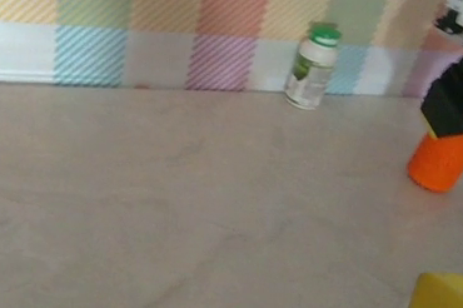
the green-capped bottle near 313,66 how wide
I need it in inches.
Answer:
roughly 2.0 in
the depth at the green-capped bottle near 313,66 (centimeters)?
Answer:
roughly 63.8 cm
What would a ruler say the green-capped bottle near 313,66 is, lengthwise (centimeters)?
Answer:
roughly 11.7 cm
